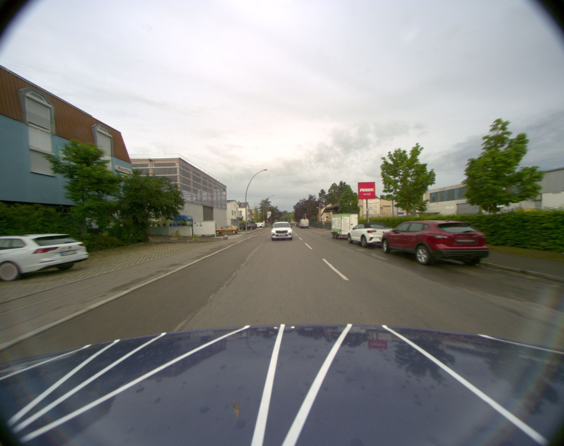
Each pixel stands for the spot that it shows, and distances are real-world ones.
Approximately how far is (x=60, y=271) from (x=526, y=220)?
18.3 metres

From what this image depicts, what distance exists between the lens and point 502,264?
6780 mm

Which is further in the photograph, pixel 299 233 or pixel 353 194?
pixel 353 194

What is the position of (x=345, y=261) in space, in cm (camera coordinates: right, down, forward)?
(261, 151, 824)

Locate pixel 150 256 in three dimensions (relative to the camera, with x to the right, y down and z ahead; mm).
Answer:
(-7320, 1728, 10921)

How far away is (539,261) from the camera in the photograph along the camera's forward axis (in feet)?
22.5

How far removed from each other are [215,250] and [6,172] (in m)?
12.4

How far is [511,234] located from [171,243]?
22.2 metres

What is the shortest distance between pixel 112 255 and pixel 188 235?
8.09m

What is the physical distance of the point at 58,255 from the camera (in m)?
6.68

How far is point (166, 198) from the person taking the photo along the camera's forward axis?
17.3 meters

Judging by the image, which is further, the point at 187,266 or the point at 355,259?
the point at 355,259

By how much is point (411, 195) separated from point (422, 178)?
8.02 feet

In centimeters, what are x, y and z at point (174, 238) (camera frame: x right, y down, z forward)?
(-994, 122, 1810)

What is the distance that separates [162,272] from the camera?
718cm

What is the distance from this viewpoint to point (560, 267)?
610 centimetres

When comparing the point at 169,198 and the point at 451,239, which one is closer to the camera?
the point at 451,239

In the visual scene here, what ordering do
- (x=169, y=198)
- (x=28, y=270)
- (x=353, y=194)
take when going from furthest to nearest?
(x=353, y=194)
(x=169, y=198)
(x=28, y=270)

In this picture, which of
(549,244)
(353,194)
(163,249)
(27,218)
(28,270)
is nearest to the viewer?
(28,270)

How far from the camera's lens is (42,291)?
5.34 metres

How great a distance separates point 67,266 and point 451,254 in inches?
504

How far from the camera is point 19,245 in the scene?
20.9 feet

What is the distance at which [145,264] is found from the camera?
845cm
